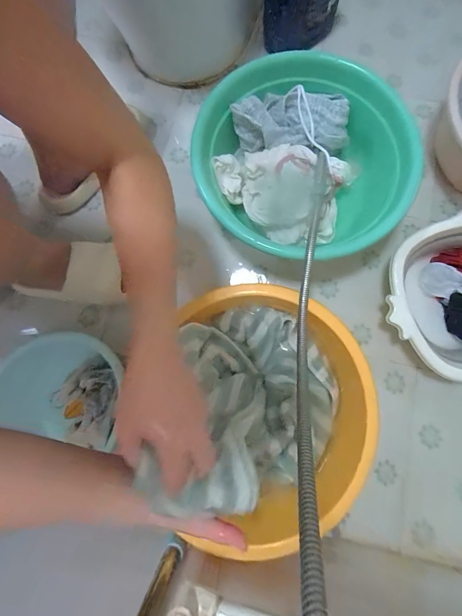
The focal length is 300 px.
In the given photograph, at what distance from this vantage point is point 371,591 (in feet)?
1.559

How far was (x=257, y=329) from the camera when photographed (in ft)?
1.659

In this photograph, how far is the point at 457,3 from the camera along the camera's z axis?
0.551m

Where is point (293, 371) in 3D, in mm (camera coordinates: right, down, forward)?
(110, 98, 512)

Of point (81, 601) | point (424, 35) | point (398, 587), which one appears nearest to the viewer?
point (81, 601)

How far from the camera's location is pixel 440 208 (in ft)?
1.792

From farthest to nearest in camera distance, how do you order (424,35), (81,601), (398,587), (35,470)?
(424,35) → (398,587) → (81,601) → (35,470)

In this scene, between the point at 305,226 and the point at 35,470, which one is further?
the point at 305,226

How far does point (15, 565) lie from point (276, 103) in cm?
75.1

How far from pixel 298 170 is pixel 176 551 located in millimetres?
574

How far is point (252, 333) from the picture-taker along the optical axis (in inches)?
19.96

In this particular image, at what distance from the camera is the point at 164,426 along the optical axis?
11.84 inches

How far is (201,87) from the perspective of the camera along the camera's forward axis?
23.97 inches

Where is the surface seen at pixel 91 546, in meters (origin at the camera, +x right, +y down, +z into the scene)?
(-0.167, 0.288, 0.469)

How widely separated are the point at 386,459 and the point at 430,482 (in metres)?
0.080

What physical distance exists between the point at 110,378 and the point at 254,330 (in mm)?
254

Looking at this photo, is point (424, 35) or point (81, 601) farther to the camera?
point (424, 35)

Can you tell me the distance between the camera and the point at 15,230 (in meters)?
0.545

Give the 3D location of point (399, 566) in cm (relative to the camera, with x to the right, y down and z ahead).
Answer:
(27.0, 39.2, 51.8)

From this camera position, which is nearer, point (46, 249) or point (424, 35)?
point (46, 249)

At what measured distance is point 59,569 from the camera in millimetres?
446

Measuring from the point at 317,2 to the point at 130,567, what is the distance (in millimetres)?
1019

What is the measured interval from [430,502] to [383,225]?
0.477m
